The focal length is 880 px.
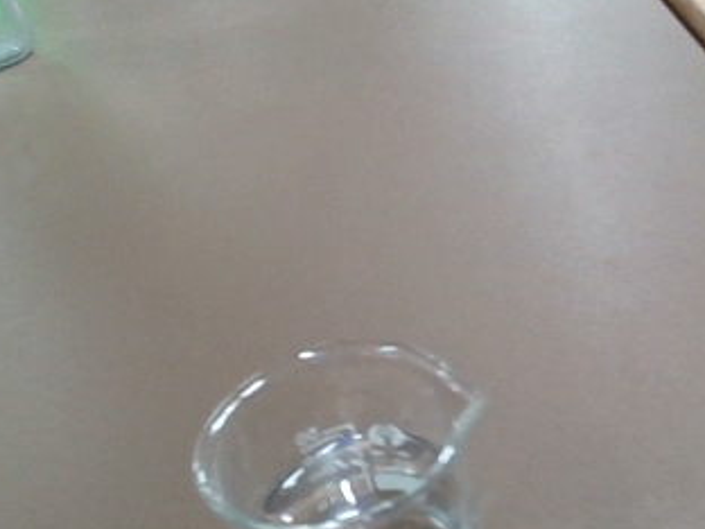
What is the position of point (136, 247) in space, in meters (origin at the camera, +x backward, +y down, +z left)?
(-0.356, -0.007, 0.083)

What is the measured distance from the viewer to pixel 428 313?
0.912ft

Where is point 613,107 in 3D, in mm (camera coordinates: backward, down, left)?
(-377, -70, -116)

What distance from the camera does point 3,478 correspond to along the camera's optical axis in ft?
0.840

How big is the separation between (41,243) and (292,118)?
5.15 inches

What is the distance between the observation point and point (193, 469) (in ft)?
0.754

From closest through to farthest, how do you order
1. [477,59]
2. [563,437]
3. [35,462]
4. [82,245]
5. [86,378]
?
[563,437] < [35,462] < [86,378] < [82,245] < [477,59]

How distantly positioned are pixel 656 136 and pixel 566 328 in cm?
13.0

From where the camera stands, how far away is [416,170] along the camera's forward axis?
363mm

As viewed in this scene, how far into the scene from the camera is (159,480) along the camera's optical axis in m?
0.241

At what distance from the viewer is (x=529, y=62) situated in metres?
0.440

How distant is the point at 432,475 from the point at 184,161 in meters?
0.268

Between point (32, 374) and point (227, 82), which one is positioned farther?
point (227, 82)

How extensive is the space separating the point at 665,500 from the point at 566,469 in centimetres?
2.5

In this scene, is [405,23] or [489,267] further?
[405,23]

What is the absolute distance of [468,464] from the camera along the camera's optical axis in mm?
220

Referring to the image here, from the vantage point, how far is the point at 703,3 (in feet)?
1.379

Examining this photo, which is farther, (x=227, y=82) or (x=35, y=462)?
(x=227, y=82)

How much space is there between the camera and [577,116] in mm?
375

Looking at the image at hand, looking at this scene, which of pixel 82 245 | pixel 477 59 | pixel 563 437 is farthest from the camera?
pixel 477 59

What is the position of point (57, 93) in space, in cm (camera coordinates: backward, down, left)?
(-53.5, -10.0, 17.0)

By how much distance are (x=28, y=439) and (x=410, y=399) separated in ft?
0.369

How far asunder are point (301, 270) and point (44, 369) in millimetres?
89
